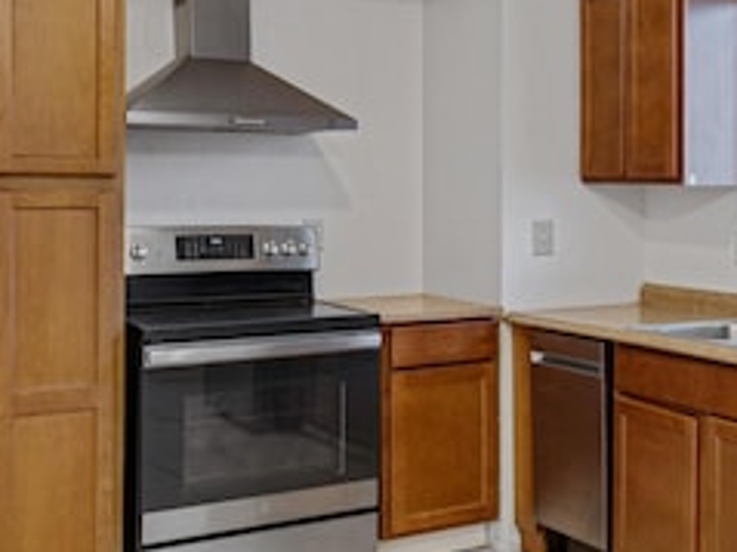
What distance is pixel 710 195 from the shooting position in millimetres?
4285

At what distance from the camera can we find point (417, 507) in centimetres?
428

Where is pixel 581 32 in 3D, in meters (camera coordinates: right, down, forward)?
(0.80, -0.92, 4.44)

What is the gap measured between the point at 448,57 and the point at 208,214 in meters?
1.09

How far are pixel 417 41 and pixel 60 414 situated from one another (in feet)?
6.66

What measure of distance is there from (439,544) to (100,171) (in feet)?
5.82

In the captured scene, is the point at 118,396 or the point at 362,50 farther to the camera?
the point at 362,50

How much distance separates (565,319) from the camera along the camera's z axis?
4085 millimetres

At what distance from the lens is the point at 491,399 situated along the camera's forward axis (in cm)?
438

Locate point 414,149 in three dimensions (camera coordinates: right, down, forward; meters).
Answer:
(0.19, -0.51, 4.86)

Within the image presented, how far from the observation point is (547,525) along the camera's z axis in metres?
4.21

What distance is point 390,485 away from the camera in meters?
4.22

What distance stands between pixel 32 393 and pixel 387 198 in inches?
63.9

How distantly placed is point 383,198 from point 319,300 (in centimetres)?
48

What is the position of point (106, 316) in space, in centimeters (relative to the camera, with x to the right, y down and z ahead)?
(-76, 11, 379)

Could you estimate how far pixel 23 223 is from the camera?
3677mm

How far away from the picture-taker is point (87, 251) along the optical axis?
375 centimetres

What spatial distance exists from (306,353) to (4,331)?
2.88 ft

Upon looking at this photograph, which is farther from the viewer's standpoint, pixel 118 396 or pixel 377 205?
pixel 377 205

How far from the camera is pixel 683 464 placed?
3500mm
